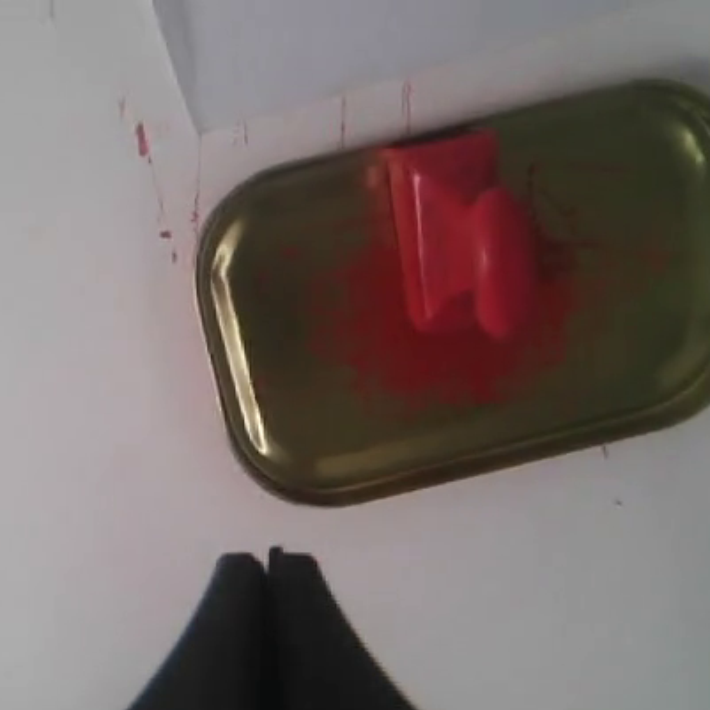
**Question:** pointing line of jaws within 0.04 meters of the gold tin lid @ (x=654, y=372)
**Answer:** No

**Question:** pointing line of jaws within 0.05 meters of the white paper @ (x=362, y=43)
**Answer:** No

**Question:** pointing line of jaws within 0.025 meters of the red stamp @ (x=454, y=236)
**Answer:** No

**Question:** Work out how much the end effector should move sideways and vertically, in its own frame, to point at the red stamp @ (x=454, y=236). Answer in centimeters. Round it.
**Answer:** Right: 4 centimeters, then up: 4 centimeters

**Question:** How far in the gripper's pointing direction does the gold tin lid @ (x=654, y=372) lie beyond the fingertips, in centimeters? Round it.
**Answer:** 11 centimeters

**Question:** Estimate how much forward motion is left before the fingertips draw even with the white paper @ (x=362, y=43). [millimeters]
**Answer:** 115 millimeters

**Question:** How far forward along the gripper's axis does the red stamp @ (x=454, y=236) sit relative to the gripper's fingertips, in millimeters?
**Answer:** 85 millimeters

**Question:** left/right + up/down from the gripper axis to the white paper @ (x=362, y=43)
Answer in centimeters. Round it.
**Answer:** Right: 2 centimeters, then up: 7 centimeters

